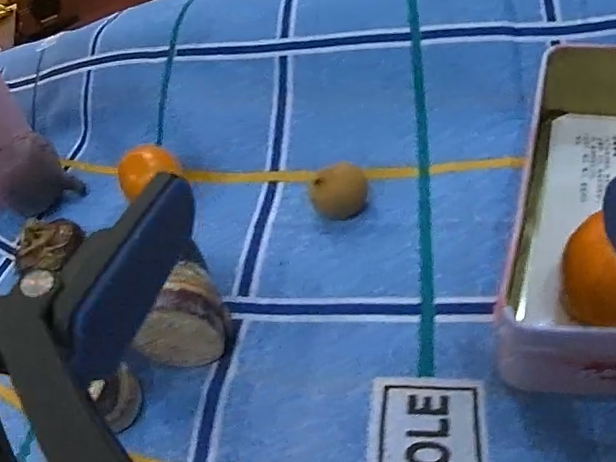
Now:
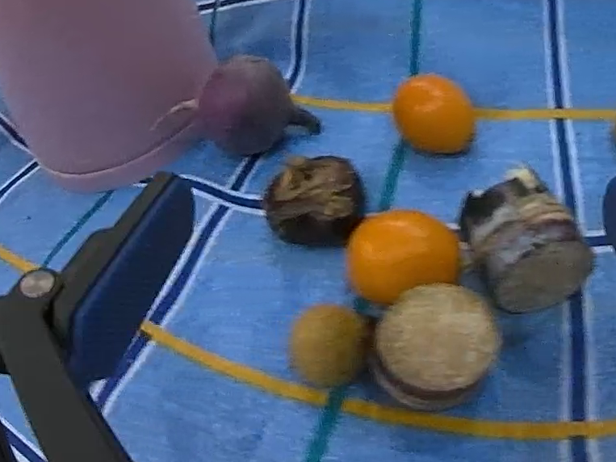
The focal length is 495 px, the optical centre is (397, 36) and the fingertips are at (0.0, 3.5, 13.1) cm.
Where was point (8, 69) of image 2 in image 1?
out of view
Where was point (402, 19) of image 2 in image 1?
[155, 89]
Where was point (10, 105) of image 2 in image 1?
out of view
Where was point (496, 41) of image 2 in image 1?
[230, 105]
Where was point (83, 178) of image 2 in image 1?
out of view
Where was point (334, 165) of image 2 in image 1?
[60, 227]
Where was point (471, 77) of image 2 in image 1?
[203, 142]
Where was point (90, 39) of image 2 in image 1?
out of view
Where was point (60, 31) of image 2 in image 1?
out of view
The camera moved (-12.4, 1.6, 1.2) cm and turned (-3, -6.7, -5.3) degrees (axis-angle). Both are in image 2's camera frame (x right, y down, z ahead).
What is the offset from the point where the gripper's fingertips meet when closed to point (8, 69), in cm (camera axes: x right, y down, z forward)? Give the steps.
In image 1: out of view, so can't triangulate
Depth by eye ≈ 19.7 cm
Right of the camera ≈ -20.1 cm
Down from the camera ≈ 1.7 cm
Offset = (right, down, depth) − fingertips = (-20.1, 1.7, 19.7) − (0.0, 3.5, 13.1) = (-20.1, -1.8, 6.6) cm
Would the fingertips close on that exact spot? no
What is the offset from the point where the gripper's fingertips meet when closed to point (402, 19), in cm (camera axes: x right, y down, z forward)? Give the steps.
In image 1: (155, 89)
Lens distortion: too large to triangulate
Depth by eye ≈ 29.2 cm
Right of the camera = (x − centre x) × depth ÷ focal length = (402 − 397) × 29.2 ÷ 495 = 0.3 cm
Down from the camera = (y − centre y) × depth ÷ focal length = (19 − 36) × 29.2 ÷ 495 = -1.0 cm
Offset = (right, down, depth) − fingertips = (0.3, -1.0, 29.2) − (0.0, 3.5, 13.1) = (0.3, -4.5, 16.1) cm
Would the fingertips close on that exact spot? no
